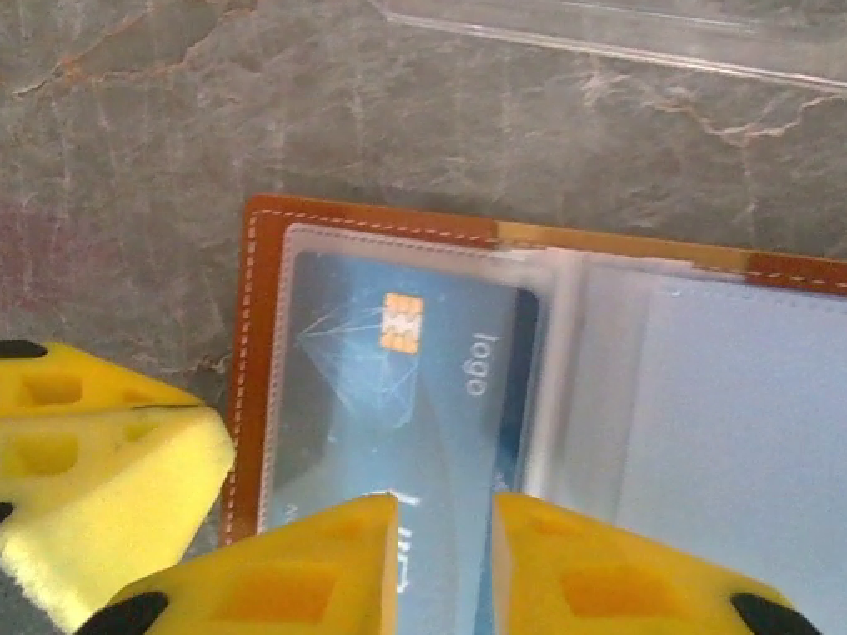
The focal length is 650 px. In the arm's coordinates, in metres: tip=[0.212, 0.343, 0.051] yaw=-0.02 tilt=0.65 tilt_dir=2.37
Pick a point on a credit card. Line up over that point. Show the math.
Credit card: at (407, 369)
Spot straight below the gripper: (521, 471)
Error right in the picture ≈ -0.024 m
Error up in the picture ≈ 0.017 m
Picture right, in the arm's axes = (cos(yaw), sin(yaw)) = (cos(-0.02), sin(-0.02)) = (1.000, -0.020)
Picture up, in the arm's axes = (-sin(yaw), cos(yaw)) = (0.020, 1.000)
Move = error right × picture right + error up × picture up = -0.024 × (1.000, -0.020) + 0.017 × (0.020, 1.000) = (-0.024, 0.017) m
Target = tip + move = (0.212, 0.343) + (-0.024, 0.017) = (0.188, 0.360) m
Length of the move = √((-0.024)² + 0.017²) = 0.029 m
Lined up to begin with (within 0.02 m)? 0.029 ≥ 0.02, so no
